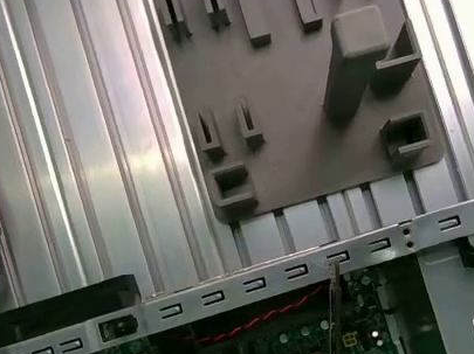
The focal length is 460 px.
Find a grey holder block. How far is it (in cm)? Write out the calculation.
Position in the image: (395, 70)
Edge pixels: (377, 93), (415, 38)
Size in the image = sqrt((415 - 377)**2 + (93 - 38)**2) = 67 px
Real size ~ 5.5 cm
Distance from the camera = focal length * real size / size in the image = 460 * 5.5 / 67 = 37.8 cm
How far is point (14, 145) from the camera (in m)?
0.404
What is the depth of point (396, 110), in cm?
40.2
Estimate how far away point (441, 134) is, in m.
0.409
